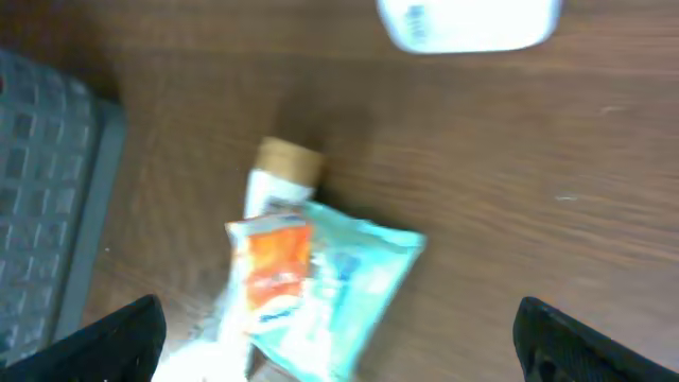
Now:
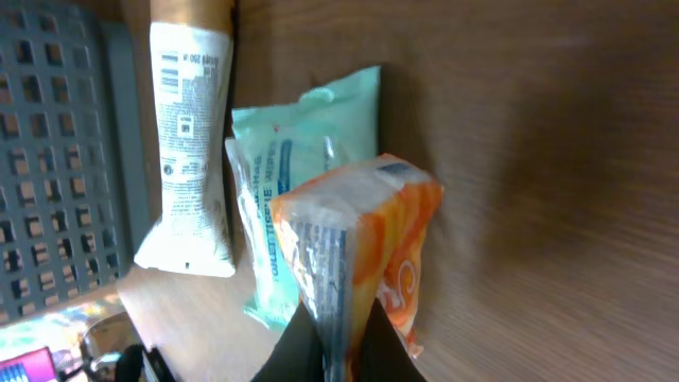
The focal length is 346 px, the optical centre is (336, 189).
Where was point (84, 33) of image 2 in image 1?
[86, 114]
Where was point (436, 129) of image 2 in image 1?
[497, 303]
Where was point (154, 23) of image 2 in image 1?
[258, 172]
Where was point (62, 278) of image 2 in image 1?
out of view
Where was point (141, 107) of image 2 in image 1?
[117, 190]
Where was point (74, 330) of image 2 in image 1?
out of view
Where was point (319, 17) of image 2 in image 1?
[404, 203]
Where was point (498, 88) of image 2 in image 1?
[541, 290]
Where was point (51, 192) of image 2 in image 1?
out of view
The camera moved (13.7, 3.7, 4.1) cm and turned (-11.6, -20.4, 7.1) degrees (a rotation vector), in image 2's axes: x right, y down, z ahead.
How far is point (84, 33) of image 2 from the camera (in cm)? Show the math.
Same point in image 1: (86, 114)
Lens distortion: small
Corrected for the turn = (86, 114) rotated by (11.6, 20.4, -7.1) degrees = (223, 77)
Parallax in x = 223 − 84 = 139 px
Pixels from centre = 223 − 336 = -113 px
Depth = (focal length × move right − pixels from centre × move ahead) ÷ parallax = (346 × 13.7 − (-113) × 4.1) ÷ 139 = (4740.2 − (-463.3)) ÷ 139 = 5203.5 ÷ 139 = 37.4 cm
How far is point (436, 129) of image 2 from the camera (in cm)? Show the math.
Same point in image 1: (497, 303)
Lens distortion: small
Corrected for the turn = (497, 303) rotated by (11.6, 20.4, -7.1) degrees = (686, 216)
Parallax in x = 686 − 436 = 250 px
Pixels from centre = 686 − 336 = 350 px
Depth = (focal length × move right − pixels from centre × move ahead) ÷ parallax = (346 × 13.7 − 350 × 4.1) ÷ 250 = (4740.2 − 1435) ÷ 250 = 3305.2 ÷ 250 = 13.2 cm
